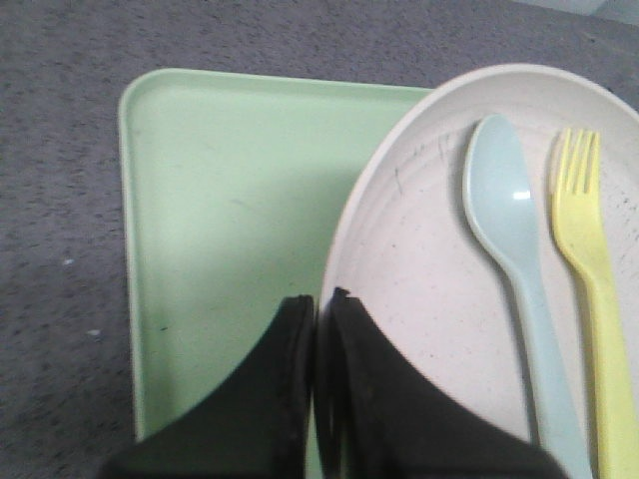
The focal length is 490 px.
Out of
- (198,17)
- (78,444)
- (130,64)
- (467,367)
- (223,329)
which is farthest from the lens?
(198,17)

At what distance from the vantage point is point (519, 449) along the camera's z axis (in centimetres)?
6.0

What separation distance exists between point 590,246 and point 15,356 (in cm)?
24.1

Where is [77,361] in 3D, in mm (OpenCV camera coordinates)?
(-105, 63, 214)

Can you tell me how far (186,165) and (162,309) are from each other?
0.09m

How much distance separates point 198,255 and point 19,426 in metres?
0.10

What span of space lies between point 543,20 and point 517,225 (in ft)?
1.42

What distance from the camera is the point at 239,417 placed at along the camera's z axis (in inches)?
2.69

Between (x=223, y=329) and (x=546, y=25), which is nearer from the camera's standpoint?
(x=223, y=329)

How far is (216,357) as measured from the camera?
235 mm

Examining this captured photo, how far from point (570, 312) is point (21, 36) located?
12.38 inches

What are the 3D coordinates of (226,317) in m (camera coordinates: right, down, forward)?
(-0.047, 0.050, 0.246)

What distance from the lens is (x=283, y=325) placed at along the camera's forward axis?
0.10 meters

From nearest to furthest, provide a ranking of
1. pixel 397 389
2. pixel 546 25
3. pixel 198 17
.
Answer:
pixel 397 389 → pixel 198 17 → pixel 546 25

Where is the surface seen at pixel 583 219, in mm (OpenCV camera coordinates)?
(107, 1, 201)

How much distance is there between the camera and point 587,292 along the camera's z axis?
199mm

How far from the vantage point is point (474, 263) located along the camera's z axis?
7.26 inches

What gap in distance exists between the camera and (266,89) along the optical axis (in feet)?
1.05

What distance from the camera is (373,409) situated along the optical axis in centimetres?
7.1

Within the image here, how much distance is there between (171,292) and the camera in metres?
0.24

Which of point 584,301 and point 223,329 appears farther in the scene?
point 223,329

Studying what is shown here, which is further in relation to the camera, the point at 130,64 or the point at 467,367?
the point at 130,64

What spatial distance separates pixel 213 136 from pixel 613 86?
440mm
